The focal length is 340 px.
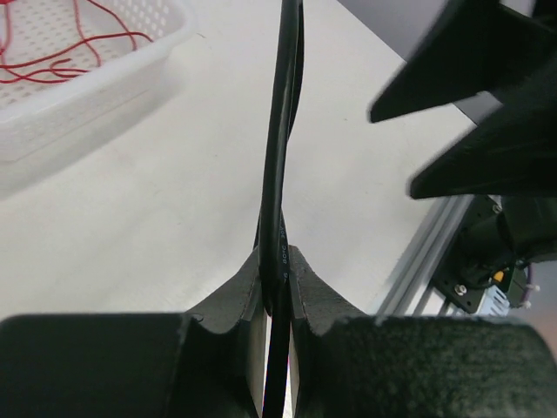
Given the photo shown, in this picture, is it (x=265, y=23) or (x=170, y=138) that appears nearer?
(x=170, y=138)

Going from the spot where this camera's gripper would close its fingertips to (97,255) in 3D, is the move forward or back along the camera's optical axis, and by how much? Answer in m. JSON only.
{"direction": "forward", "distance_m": 0.182}

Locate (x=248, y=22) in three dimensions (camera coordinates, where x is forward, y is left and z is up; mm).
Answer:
(531, 50, 301)

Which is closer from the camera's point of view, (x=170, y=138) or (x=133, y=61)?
(x=133, y=61)

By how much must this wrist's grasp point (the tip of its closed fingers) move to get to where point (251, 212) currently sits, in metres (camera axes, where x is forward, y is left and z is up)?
(0.255, 0.032, 0.020)

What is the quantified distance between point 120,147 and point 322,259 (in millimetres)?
266

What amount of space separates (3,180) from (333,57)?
486mm

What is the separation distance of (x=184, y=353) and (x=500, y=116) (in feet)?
0.55

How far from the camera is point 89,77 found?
0.935 feet

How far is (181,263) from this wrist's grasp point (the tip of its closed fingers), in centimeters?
23.1

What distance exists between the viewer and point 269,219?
10.6 cm

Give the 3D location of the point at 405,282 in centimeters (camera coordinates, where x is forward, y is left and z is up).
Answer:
(44.0, -16.1, -8.8)

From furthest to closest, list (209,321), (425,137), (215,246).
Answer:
(425,137) > (215,246) > (209,321)

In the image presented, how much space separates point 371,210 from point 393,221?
36 mm

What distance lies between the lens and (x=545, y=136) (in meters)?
0.15

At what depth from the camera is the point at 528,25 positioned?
0.18 metres

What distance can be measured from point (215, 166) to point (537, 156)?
0.33m

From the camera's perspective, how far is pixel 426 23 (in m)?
0.62

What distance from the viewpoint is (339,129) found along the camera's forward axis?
50.3 cm

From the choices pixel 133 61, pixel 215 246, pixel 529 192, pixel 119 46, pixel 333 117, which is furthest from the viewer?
pixel 333 117

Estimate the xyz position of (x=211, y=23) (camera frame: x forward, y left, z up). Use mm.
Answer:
(505, 102, 284)

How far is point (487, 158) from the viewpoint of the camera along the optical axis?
0.16 m

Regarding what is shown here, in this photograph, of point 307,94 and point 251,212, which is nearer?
point 251,212

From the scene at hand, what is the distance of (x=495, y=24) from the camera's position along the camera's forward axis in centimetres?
19.2

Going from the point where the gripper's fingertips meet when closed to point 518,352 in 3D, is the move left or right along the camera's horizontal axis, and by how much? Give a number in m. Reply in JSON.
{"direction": "right", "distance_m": 0.024}

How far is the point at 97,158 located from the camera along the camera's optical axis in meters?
0.37

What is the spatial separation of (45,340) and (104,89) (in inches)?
13.03
